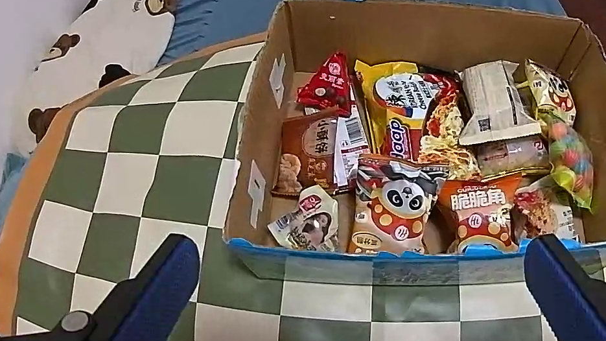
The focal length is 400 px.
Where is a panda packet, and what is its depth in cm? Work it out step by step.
Location: (398, 190)
Opposite edges: (356, 203), (429, 211)
Size in pixels = √((429 - 356)² + (211 - 203)²) = 73 px
Physical size ≈ 6.3 cm
Depth = focal length · physical size / size in pixels = 400 · 6.3 / 73 = 34.5 cm
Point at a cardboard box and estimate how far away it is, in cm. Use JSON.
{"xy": [441, 35], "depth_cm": 41.7}
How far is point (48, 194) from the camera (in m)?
0.367
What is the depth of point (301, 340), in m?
0.309
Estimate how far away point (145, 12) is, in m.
1.088
